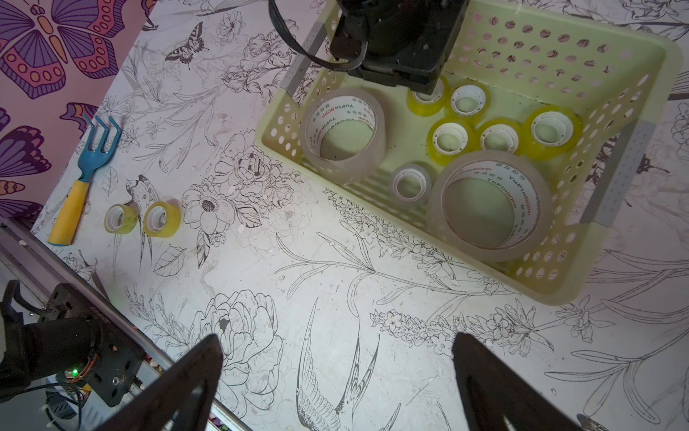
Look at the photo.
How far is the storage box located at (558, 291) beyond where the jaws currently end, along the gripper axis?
About 2.5 in.
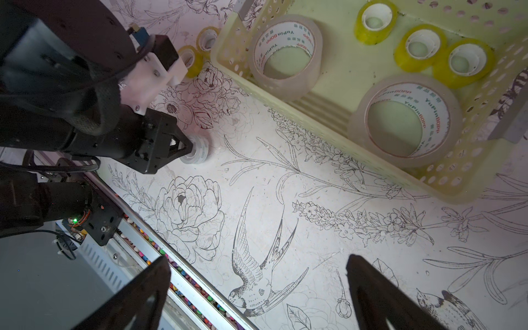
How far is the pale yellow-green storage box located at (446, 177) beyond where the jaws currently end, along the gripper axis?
About 3.7 in.
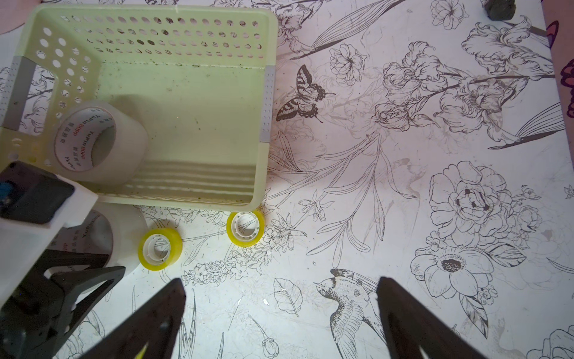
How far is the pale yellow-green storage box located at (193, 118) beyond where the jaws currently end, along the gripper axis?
About 9.2 in.
